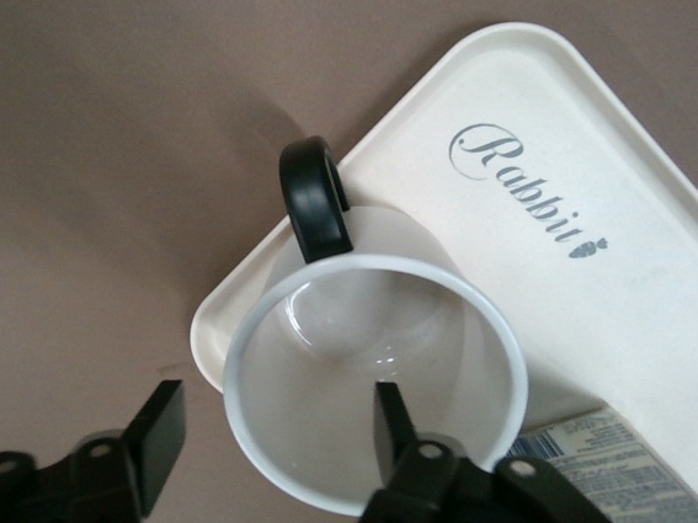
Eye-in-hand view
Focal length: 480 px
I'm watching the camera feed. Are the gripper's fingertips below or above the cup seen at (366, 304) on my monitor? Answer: below
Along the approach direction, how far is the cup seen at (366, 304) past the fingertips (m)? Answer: 0.070 m
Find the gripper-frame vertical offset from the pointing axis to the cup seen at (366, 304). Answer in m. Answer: 0.024 m up
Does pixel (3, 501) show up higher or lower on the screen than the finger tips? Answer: lower
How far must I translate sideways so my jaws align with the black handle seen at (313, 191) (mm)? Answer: 12 mm to the right
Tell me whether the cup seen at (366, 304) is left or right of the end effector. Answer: right
